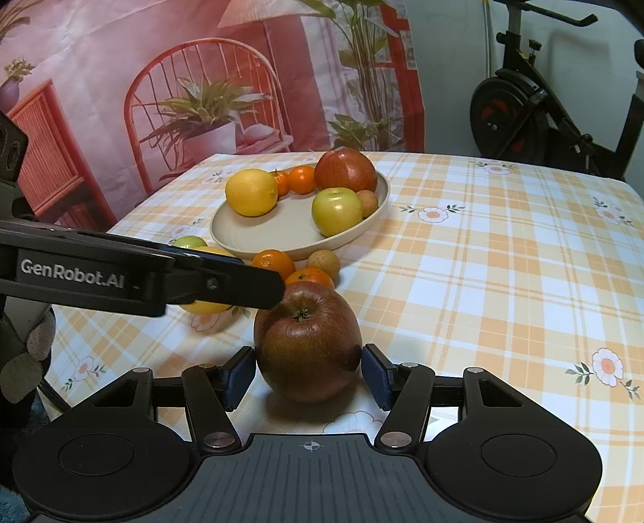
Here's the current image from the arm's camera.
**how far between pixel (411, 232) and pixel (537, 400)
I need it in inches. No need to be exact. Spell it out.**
seven inches

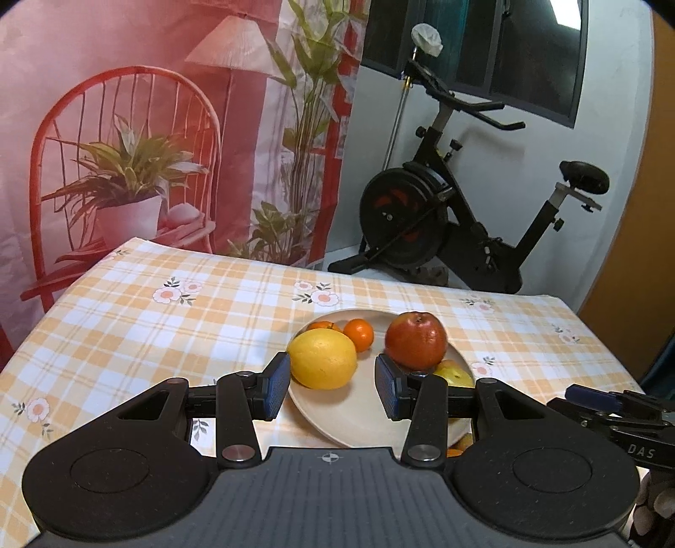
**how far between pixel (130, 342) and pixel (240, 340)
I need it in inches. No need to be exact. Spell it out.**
five inches

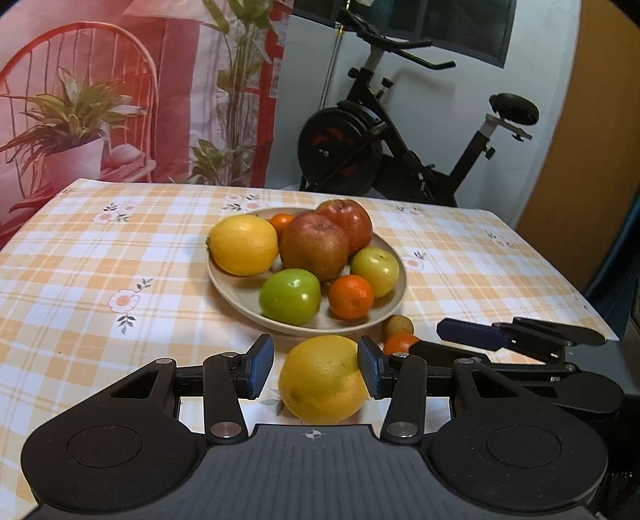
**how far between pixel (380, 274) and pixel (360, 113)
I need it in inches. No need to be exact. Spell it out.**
forty-six inches

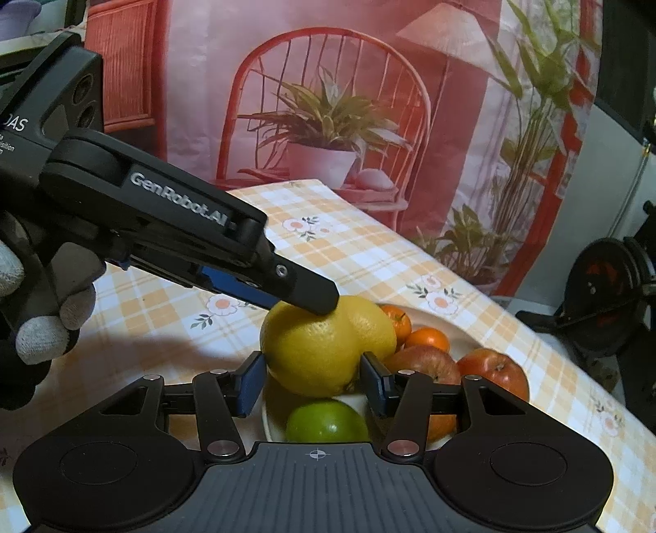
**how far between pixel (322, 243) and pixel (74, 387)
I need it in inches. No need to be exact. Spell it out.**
twelve inches

